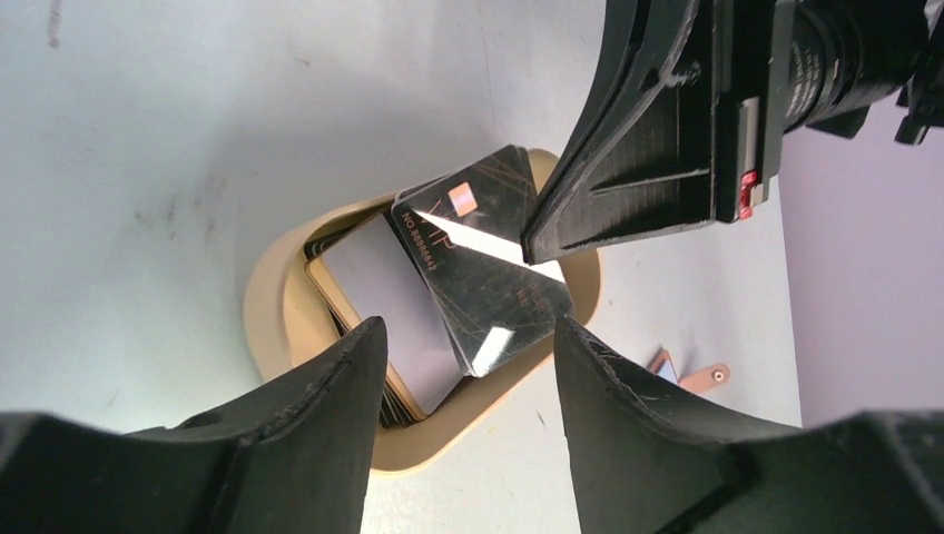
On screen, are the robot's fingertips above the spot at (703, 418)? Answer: yes
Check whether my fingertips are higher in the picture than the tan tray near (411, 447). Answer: yes
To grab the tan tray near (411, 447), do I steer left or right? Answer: left
